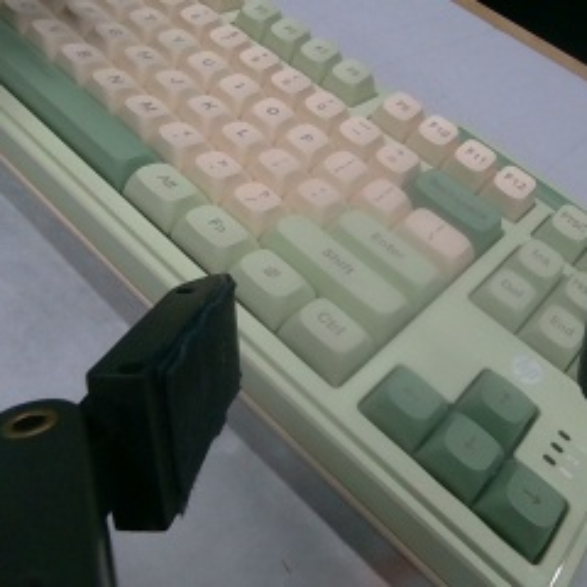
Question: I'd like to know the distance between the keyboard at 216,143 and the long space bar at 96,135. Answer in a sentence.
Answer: Going straight from the keyboard at 216,143 to the long space bar at 96,135 covers 38 mm.

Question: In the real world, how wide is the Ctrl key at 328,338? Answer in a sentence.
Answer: Width-wise, the Ctrl key at 328,338 comes in at 22 mm.

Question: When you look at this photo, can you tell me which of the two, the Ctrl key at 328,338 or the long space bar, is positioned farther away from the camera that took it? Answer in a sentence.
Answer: Comparing the Ctrl key at 328,338 with the long space bar, the object at greater depth is the long space bar.

